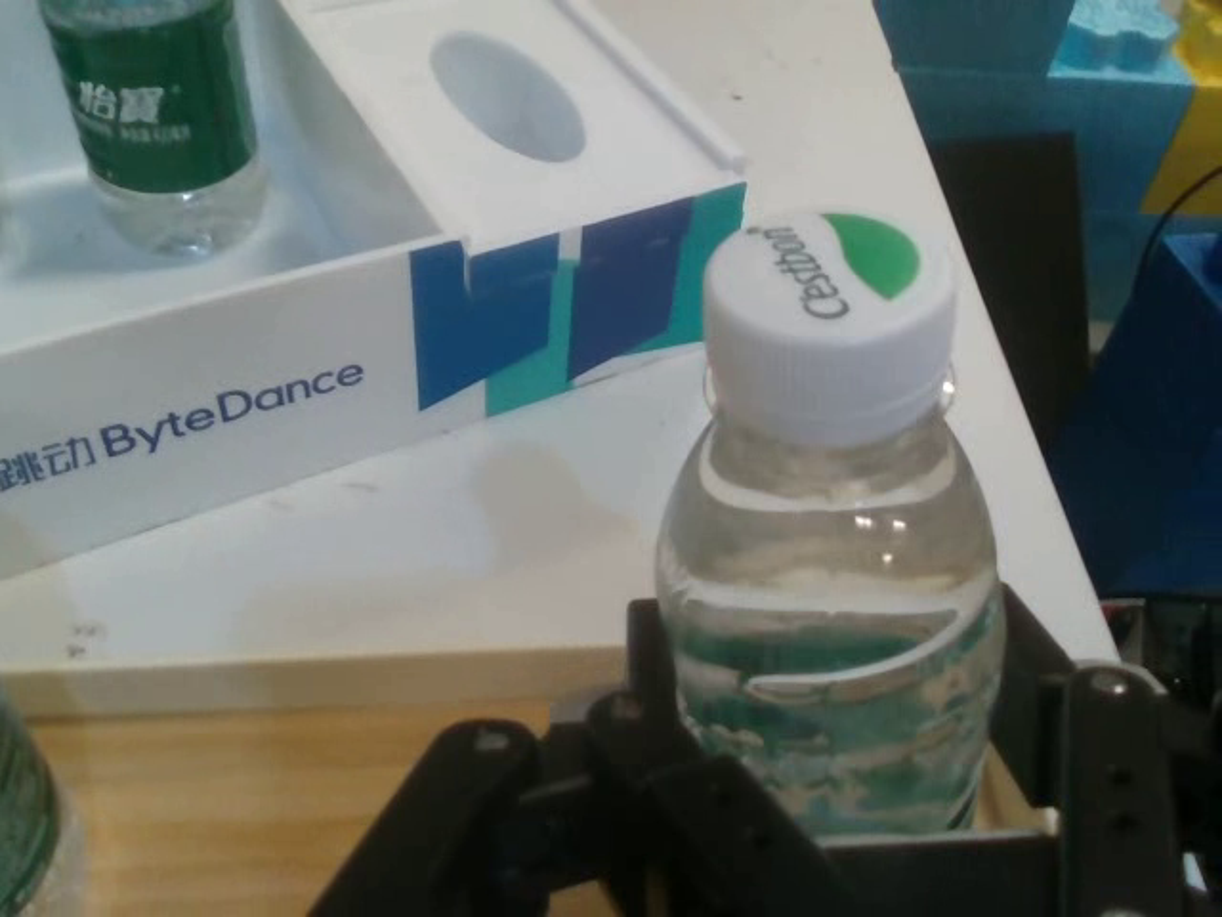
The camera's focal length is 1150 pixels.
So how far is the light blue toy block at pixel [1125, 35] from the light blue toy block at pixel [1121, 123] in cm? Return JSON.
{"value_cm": 8.6}
